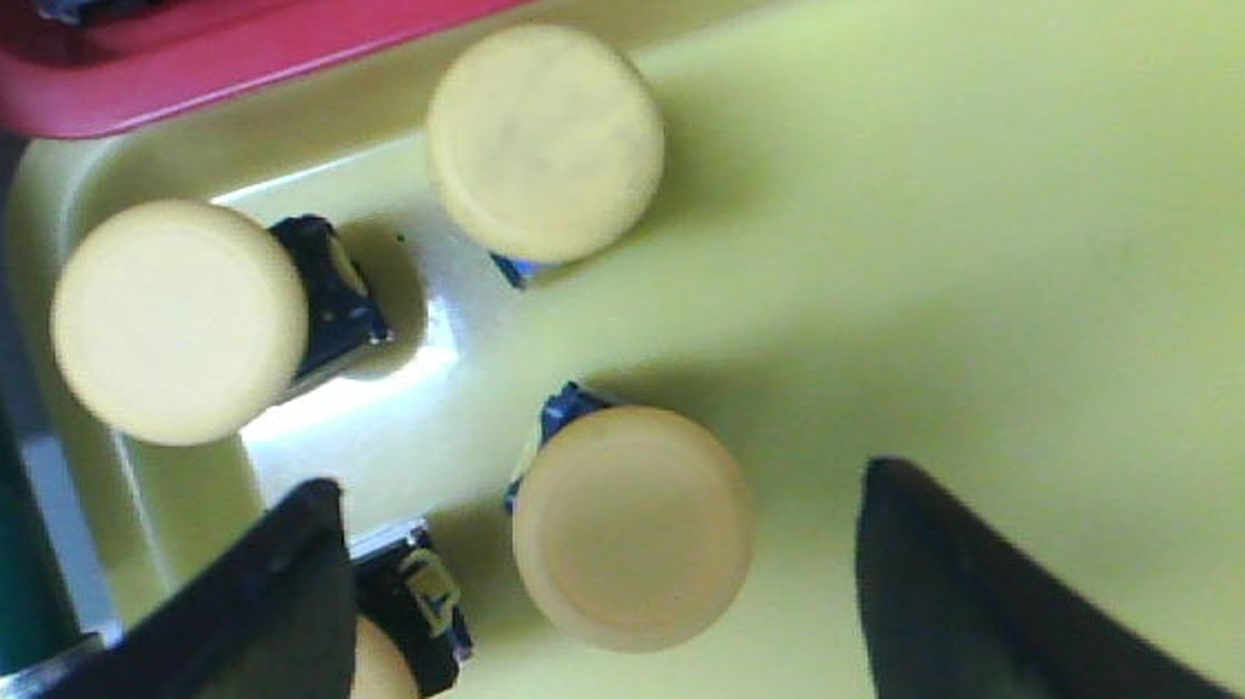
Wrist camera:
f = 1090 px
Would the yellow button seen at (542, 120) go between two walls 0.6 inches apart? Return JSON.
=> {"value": false}
